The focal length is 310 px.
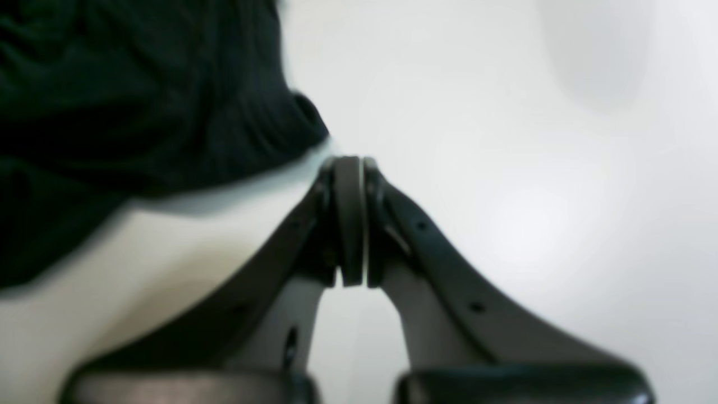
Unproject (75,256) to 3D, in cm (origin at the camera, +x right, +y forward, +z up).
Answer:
(-14.5, 15.5, -2.7)

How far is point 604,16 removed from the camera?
252mm

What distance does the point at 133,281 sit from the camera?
0.506ft

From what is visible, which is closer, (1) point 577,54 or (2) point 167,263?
(2) point 167,263

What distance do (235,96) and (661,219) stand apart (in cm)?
27.8

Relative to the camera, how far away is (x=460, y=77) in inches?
8.47

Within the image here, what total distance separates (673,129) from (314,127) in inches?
10.16

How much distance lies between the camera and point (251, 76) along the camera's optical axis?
0.614 feet

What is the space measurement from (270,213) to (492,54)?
0.195 meters

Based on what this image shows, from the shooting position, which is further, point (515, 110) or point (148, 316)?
point (515, 110)

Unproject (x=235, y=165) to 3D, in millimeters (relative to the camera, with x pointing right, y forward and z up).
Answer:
(-70, 173, 21)

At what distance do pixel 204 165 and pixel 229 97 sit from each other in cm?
4.4

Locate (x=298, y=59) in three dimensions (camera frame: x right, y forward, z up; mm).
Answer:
(-41, 206, 96)

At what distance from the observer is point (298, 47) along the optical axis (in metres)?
0.209

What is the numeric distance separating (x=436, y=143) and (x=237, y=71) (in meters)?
0.131

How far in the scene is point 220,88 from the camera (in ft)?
0.600

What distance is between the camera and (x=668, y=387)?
163 millimetres

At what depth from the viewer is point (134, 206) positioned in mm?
163

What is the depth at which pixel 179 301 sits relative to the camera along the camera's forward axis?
153 millimetres

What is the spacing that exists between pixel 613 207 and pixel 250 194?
22.4 cm
